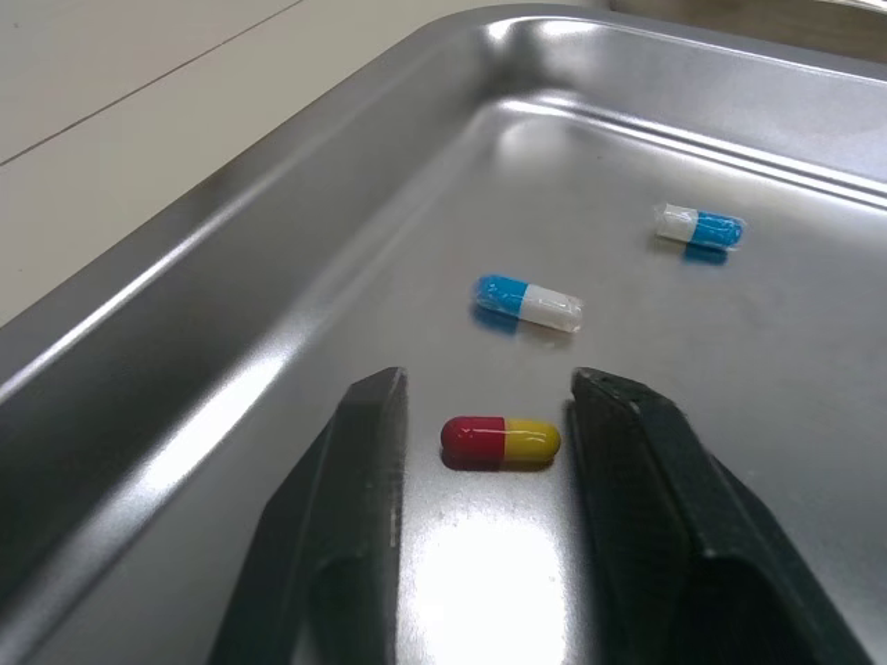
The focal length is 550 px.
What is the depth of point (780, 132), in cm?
14.7
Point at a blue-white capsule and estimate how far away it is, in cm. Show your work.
Location: (501, 294)
Edge pixels: (475, 286), (582, 317)
Span in pixels = √((582 − 475)² + (317 − 286)²) = 111 px
Physical span ≈ 2.3 cm
Distance from the camera = focal length × physical span ÷ span in pixels = 550 × 2.3 ÷ 111 = 11.4 cm
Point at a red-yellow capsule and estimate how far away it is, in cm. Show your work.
Location: (469, 437)
Edge pixels: (441, 437), (558, 442)
Span in pixels = √((558 − 441)² + (442 − 437)²) = 117 px
Physical span ≈ 2.0 cm
Distance from the camera = focal length × physical span ÷ span in pixels = 550 × 2.0 ÷ 117 = 9.4 cm
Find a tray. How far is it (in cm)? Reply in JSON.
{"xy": [516, 139], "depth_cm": 15.8}
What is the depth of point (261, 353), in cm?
10.6
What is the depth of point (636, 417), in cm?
7.4
